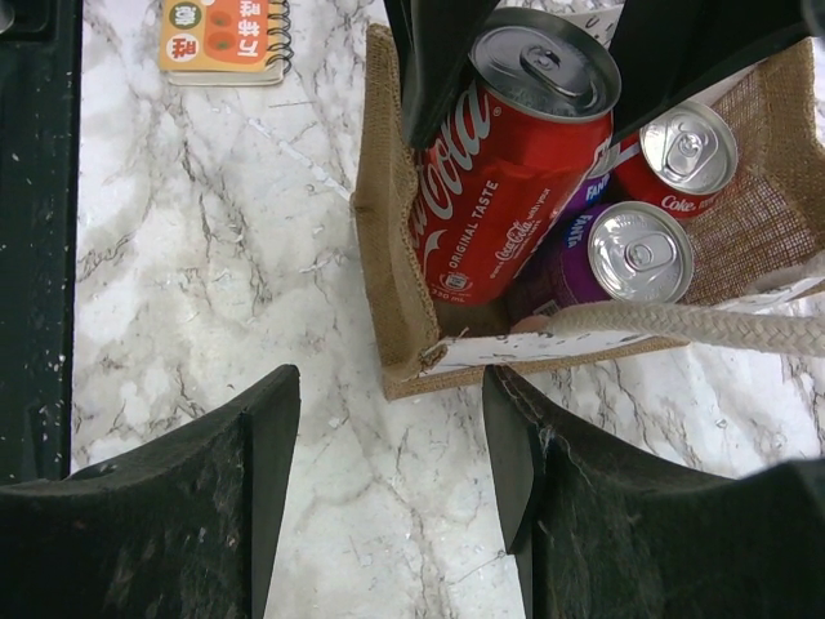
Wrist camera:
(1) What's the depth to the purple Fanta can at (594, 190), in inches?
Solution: About 9.8 in.
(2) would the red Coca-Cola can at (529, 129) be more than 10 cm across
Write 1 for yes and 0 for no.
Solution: 0
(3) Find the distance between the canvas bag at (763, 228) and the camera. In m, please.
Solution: Roughly 0.256 m.
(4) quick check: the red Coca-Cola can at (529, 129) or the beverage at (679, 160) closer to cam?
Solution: It's the red Coca-Cola can.
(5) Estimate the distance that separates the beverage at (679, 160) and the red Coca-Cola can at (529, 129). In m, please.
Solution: ~0.141 m
